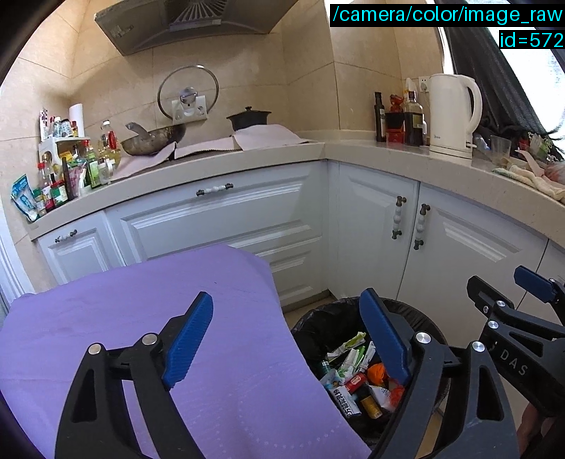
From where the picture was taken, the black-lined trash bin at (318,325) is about 14.3 in away.
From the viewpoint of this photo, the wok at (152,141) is 25.6 in away.
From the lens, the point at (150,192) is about 22.2 in away.
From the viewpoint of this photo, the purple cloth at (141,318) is 10.4 in away.
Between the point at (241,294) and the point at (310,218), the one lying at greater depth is the point at (310,218).
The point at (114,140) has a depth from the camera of 24.7 in.
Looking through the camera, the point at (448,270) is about 15.7 in away.
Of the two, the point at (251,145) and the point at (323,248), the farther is the point at (323,248).
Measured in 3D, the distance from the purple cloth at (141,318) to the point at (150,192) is 17.5 in.
